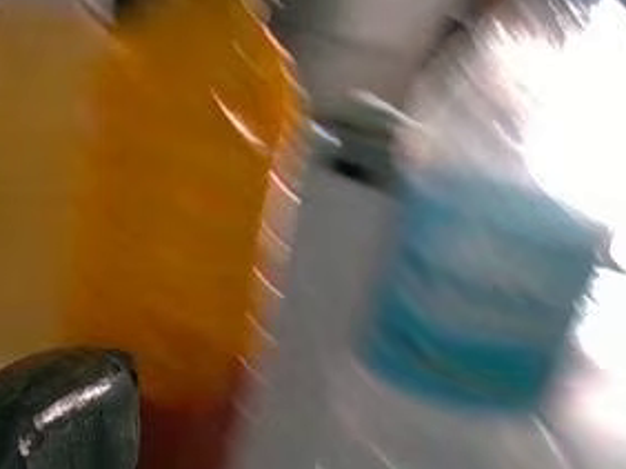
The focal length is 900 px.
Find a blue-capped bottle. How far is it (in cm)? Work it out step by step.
Location: (524, 116)
Endpoints: (382, 269), (571, 326)
Apparent size = sqrt((571 - 382)^2 + (326 - 269)^2) = 197 px
Physical size ≈ 4.9 cm
Distance = focal length * physical size / apparent size = 900 * 4.9 / 197 = 22.4 cm
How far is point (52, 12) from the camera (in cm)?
29.5
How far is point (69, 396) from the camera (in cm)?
8.0
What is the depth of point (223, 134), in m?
0.242
